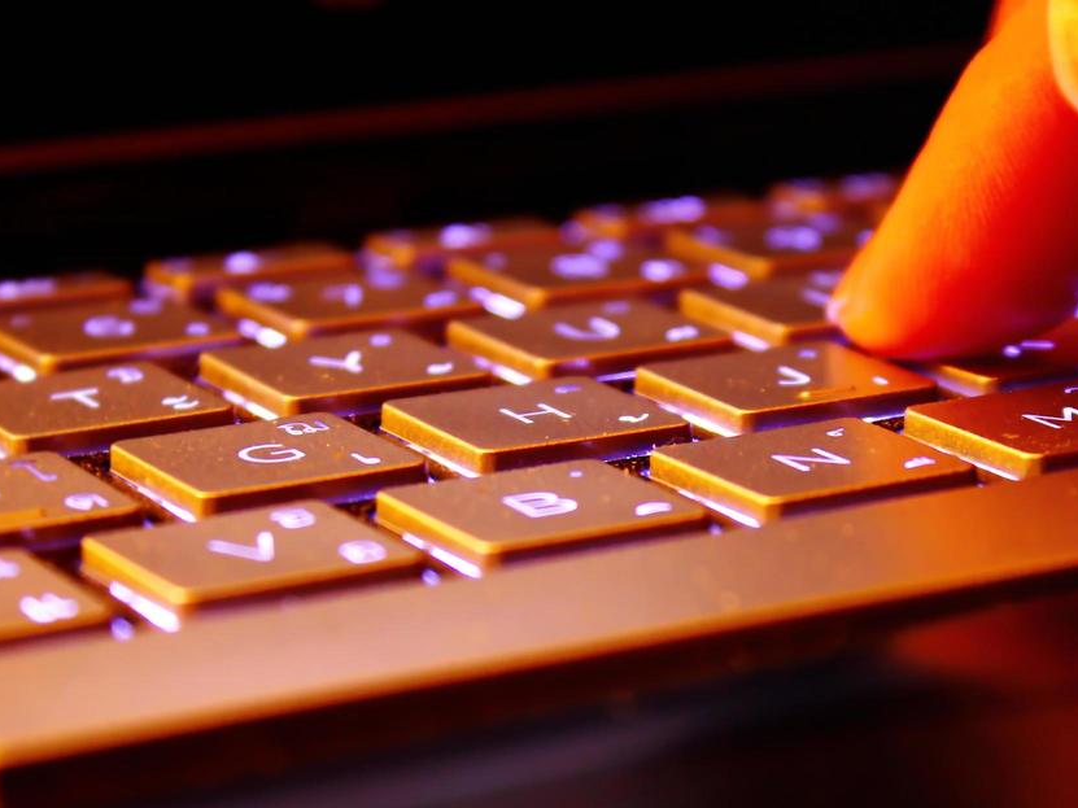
The direct distance between the letter j key at (x=784, y=387) and the keyboard key at (x=619, y=608) works out to 4.4 cm.
The range from the camera to the letter j key at (x=784, y=387) is 20.0 cm.
From where the picture was taken, the keyboard key at (x=619, y=608) is about 16.0 cm away.
